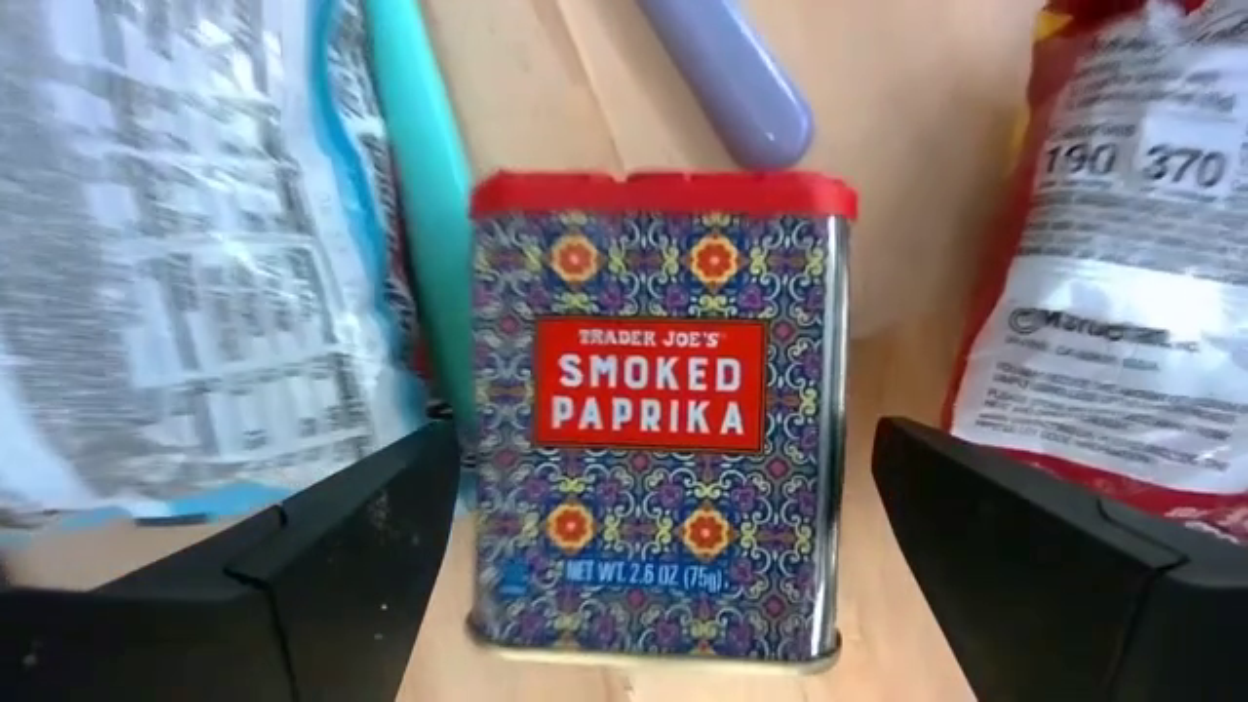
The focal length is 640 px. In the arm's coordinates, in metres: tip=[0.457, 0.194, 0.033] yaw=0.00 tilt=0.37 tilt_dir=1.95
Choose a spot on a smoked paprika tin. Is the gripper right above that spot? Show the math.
Smoked paprika tin: pixel (660, 281)
Where the gripper would land: (683, 454)
Offset right in the image ≈ -0.003 m
Offset up in the image ≈ 0.029 m
Image right, in the arm's axes = (cos(yaw), sin(yaw)) = (cos(0.00), sin(0.00)) = (1.000, 0.000)
Image up, in the arm's axes = (-sin(yaw), cos(yaw)) = (0.000, 1.000)
Move = offset right * image right + offset up * image up = -0.003 * (1.000, 0.000) + 0.029 * (0.000, 1.000) = (-0.003, 0.029) m
Goal = tip + move = (0.457, 0.194) + (-0.003, 0.029) = (0.454, 0.223) m
Distance to move = sqrt((-0.003)^2 + 0.029^2) = 0.029 m
Lined up (within 0.02 m)? 0.029 >= 0.02, so no
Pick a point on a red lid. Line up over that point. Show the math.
Red lid: pixel (786, 192)
Where the gripper would land: (683, 454)
Offset right in the image ≈ 0.016 m
Offset up in the image ≈ 0.042 m
Image right, in the arm's axes = (cos(yaw), sin(yaw)) = (cos(0.00), sin(0.00)) = (1.000, 0.000)
Image up, in the arm's axes = (-sin(yaw), cos(yaw)) = (0.000, 1.000)
Move = offset right * image right + offset up * image up = 0.016 * (1.000, 0.000) + 0.042 * (0.000, 1.000) = (0.016, 0.042) m
Goal = tip + move = (0.457, 0.194) + (0.016, 0.042) = (0.473, 0.236) m
Distance to move = sqrt(0.016^2 + 0.042^2) = 0.045 m
Already lined up (within 0.02 m)? 0.045 >= 0.02, so no
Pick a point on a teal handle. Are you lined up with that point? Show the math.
Teal handle: pixel (435, 176)
Where the gripper would land: (683, 454)
Offset right in the image ≈ -0.055 m
Offset up in the image ≈ 0.055 m
Image right, in the arm's axes = (cos(yaw), sin(yaw)) = (cos(0.00), sin(0.00)) = (1.000, 0.000)
Image up, in the arm's axes = (-sin(yaw), cos(yaw)) = (0.000, 1.000)
Move = offset right * image right + offset up * image up = -0.055 * (1.000, 0.000) + 0.055 * (0.000, 1.000) = (-0.055, 0.055) m
Goal = tip + move = (0.457, 0.194) + (-0.055, 0.055) = (0.402, 0.249) m
Distance to move = sqrt((-0.055)^2 + 0.055^2) = 0.078 m
Lined up (within 0.02 m)? 0.078 >= 0.02, so no
